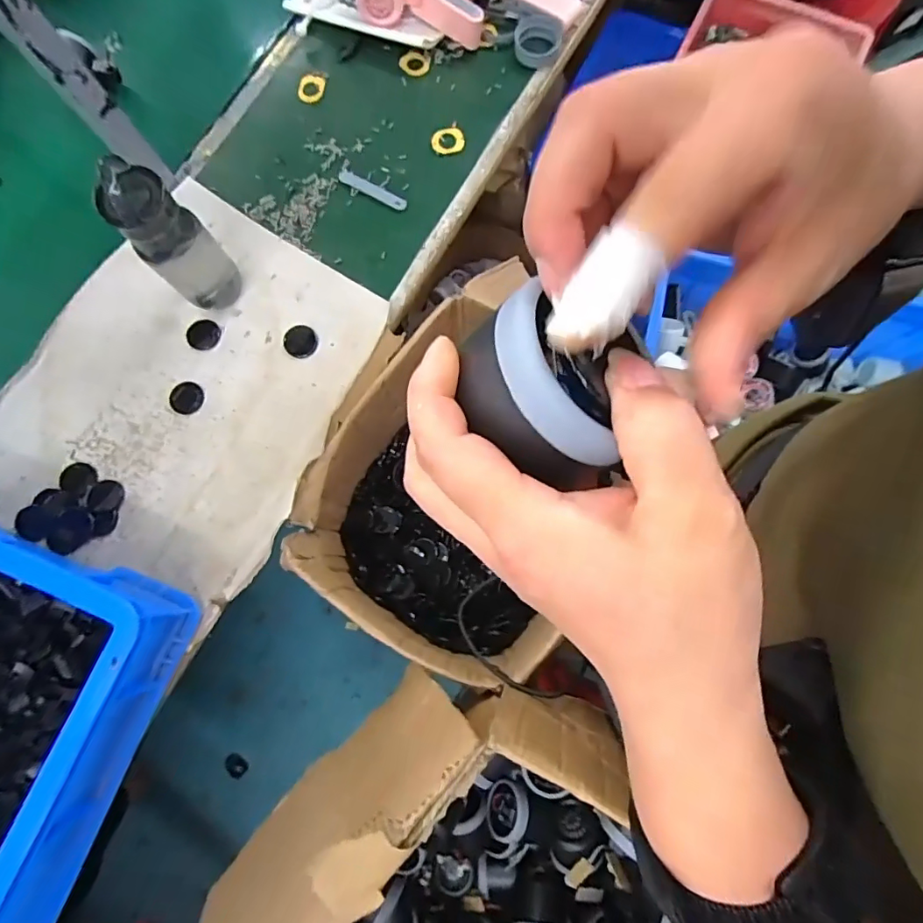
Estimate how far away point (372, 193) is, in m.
0.633
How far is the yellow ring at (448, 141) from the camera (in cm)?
64.6
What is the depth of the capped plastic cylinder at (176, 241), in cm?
52.5
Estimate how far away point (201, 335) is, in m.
0.597
